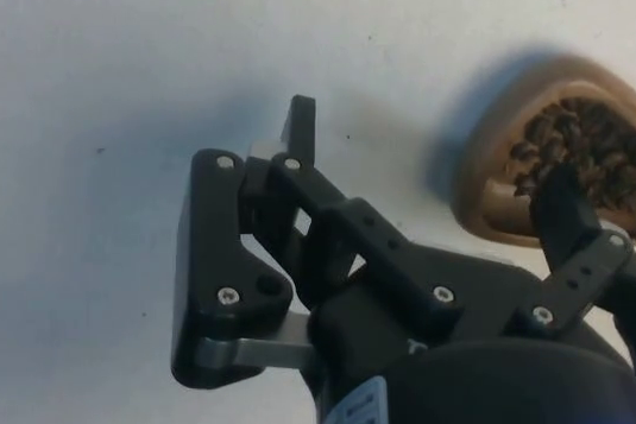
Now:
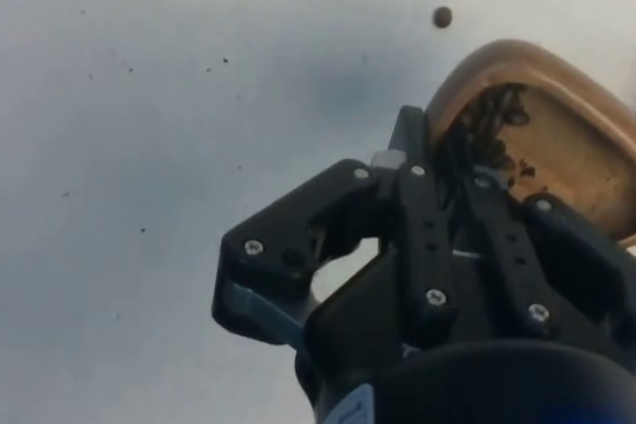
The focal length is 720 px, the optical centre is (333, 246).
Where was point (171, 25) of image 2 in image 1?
out of view
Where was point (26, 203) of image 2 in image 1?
[42, 158]
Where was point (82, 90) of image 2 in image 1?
[149, 5]
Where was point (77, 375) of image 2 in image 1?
[79, 382]
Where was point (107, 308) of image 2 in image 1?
[133, 304]
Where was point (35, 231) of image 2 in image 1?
[49, 196]
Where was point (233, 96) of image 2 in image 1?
[365, 39]
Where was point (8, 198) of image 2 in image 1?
[18, 149]
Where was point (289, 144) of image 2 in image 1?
[425, 115]
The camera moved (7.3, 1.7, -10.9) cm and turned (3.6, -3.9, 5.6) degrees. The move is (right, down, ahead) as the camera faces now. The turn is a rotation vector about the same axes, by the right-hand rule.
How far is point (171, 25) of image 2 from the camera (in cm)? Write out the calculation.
Same point in image 1: out of view, so can't triangulate
Depth ≈ 34.7 cm
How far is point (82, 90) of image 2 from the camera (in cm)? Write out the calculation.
Same point in image 1: (149, 5)
Lens distortion: small
Corrected for the turn = (149, 5) rotated by (-3.6, 3.9, -5.6) degrees = (184, 74)
Parallax in x = 184 - 82 = 102 px
Pixels from centre = 184 - 333 = -149 px
Depth = (focal length × move right - pixels from centre × move ahead) / parallax = (720 × 7.3 - (-149) × (-10.9)) / 102 = (5256 - 1624.1) / 102 = 3631.9 / 102 = 35.6 cm
